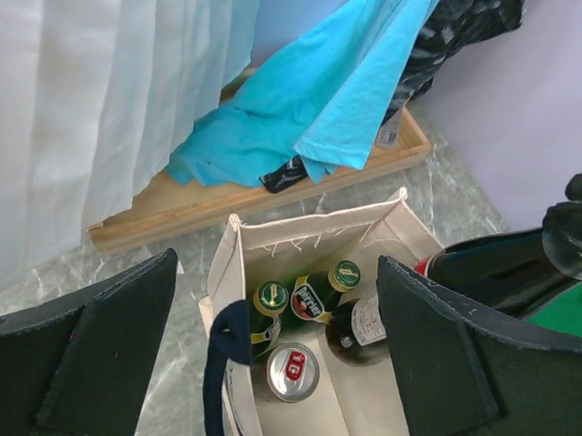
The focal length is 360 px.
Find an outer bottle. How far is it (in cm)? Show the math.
Position in the image: (316, 294)
Edges: (296, 280), (332, 310)
Apparent size = sqrt((332 - 296)**2 + (310 - 280)**2) = 47 px
True size ~ 4.9 cm
Depth = focal length * true size / apparent size = 360 * 4.9 / 47 = 37.5 cm
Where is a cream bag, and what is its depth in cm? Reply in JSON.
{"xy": [355, 401], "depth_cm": 42.6}
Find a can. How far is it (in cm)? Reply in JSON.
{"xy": [287, 377], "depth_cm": 32.0}
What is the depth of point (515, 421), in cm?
6.2
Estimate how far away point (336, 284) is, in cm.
32.3
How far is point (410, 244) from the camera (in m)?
0.29
